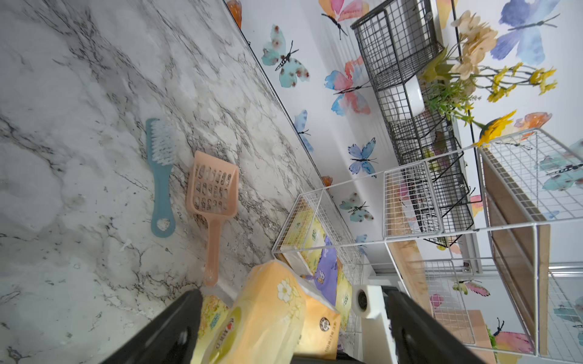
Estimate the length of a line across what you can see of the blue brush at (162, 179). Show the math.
Physical size ≈ 16.0 cm
Edges: (159, 120), (165, 237)
Apparent size = √((165 − 159)² + (237 − 120)²) = 117 px
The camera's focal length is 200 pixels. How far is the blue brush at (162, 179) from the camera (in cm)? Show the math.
Distance = focal length × physical size ÷ apparent size = 200 × 16.0 ÷ 117 = 27.4 cm
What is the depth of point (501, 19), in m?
0.40
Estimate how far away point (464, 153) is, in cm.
53.5
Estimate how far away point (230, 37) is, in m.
0.49
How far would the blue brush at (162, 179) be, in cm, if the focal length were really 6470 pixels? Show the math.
Distance = focal length × physical size ÷ apparent size = 6470 × 16.0 ÷ 117 = 884.8 cm
